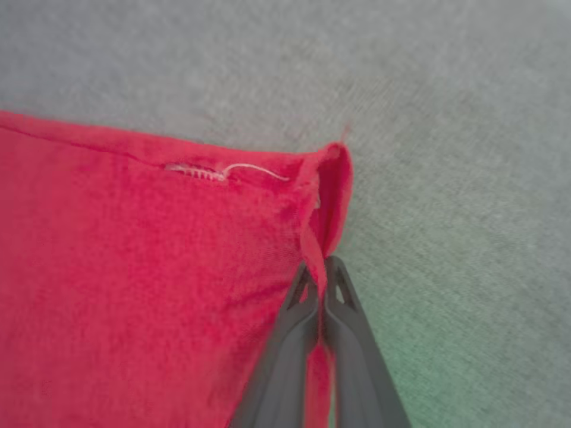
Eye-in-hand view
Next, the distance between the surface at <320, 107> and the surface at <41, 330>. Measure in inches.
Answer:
5.1 inches.
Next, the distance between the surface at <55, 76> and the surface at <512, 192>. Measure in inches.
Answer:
7.9 inches.
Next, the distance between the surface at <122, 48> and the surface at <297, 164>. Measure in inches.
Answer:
3.7 inches.
